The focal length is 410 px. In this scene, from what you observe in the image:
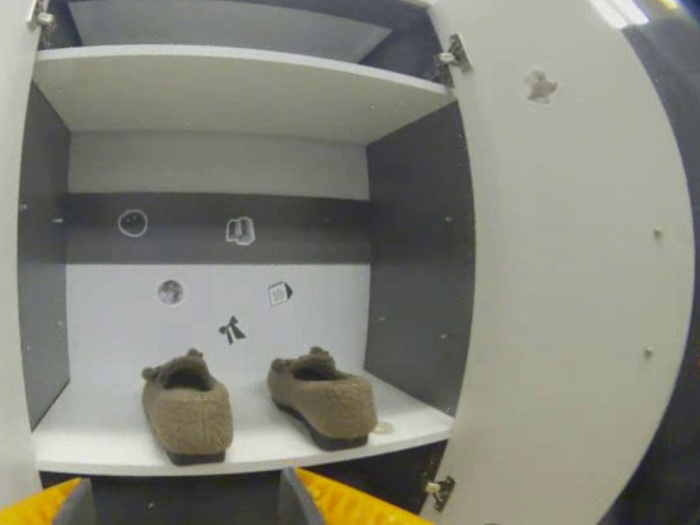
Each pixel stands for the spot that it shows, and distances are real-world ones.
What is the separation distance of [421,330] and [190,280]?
37.3cm

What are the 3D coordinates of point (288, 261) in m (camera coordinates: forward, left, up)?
(0.681, 0.104, 0.002)

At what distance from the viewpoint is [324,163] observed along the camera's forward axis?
0.713m

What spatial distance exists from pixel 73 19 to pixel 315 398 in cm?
70.0

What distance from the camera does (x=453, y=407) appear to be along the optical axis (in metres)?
0.496

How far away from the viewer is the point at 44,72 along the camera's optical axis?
31.8cm

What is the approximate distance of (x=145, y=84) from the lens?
41.7cm

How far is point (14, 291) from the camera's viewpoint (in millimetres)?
252

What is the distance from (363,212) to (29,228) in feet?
1.825

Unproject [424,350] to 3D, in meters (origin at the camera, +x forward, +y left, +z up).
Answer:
(0.583, -0.119, -0.140)

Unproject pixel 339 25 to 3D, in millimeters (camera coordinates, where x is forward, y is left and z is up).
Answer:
(591, -32, 452)

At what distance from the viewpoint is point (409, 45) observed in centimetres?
57.3

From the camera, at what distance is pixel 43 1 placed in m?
0.259

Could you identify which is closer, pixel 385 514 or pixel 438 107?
pixel 385 514

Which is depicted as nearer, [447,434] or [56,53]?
[56,53]

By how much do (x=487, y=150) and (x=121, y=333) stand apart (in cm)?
60.9

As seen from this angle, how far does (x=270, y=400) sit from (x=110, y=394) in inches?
9.57

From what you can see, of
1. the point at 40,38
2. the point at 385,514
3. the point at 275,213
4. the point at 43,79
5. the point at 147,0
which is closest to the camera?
the point at 385,514

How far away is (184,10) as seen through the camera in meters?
0.481

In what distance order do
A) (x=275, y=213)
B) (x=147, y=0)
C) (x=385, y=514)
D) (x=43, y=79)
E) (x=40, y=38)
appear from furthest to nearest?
(x=275, y=213), (x=147, y=0), (x=43, y=79), (x=40, y=38), (x=385, y=514)

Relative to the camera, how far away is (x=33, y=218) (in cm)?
35.0

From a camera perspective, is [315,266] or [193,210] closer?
[193,210]

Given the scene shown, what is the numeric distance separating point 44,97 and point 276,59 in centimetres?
30.5
